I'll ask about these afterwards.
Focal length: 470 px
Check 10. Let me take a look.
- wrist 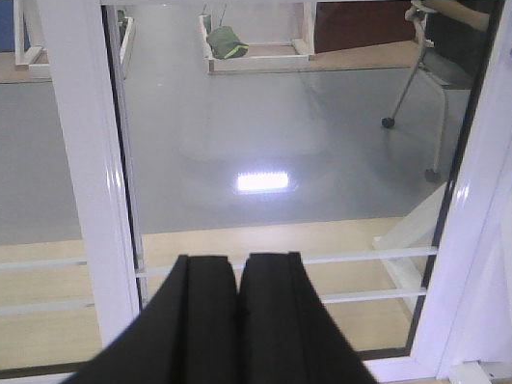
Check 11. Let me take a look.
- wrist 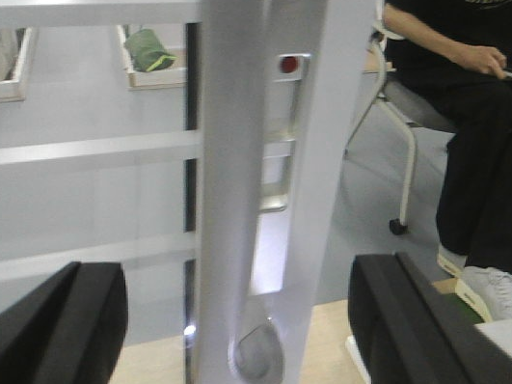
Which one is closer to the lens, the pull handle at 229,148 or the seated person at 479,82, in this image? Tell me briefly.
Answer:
The pull handle is in front.
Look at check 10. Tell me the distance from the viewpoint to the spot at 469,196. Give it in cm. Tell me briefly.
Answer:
Maybe 85.1 centimetres.
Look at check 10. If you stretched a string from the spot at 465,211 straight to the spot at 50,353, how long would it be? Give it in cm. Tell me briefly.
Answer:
roughly 84.2 centimetres
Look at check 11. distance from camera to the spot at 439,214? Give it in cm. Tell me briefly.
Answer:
142.6 centimetres.
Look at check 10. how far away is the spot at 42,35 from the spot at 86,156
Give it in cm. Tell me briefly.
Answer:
Just about 17.8 centimetres.
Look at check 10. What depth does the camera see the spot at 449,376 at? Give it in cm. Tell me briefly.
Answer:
It's 110.0 centimetres away.
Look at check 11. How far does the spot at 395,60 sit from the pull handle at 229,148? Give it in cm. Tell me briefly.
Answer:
Approximately 147.3 centimetres.
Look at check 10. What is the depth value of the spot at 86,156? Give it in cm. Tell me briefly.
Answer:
Looks like 69.2 centimetres.
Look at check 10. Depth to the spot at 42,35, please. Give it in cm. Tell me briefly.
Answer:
I'd say 60.7 centimetres.
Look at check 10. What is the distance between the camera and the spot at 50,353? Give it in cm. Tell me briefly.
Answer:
95.9 centimetres from the camera.
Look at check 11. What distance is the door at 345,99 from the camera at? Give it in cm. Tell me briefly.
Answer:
Around 27.3 centimetres.
